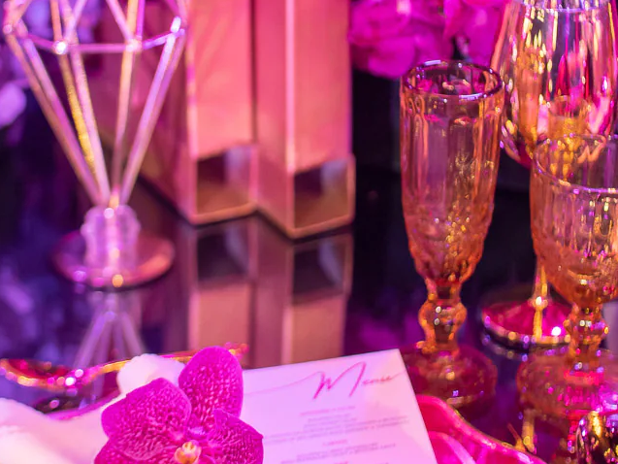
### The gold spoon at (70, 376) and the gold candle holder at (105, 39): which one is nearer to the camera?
Checking the gold spoon at (70, 376) against the gold candle holder at (105, 39), the one with less depth is the gold spoon.

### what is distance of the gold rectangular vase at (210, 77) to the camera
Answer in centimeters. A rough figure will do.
The z-distance from the camera to the gold rectangular vase at (210, 77) is 131cm.

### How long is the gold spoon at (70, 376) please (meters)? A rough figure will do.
Judging from the image, the gold spoon at (70, 376) is about 0.15m long.

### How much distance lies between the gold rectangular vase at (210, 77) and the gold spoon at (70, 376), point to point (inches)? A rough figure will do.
The gold spoon at (70, 376) lies at a distance from the gold rectangular vase at (210, 77) of about 10in.

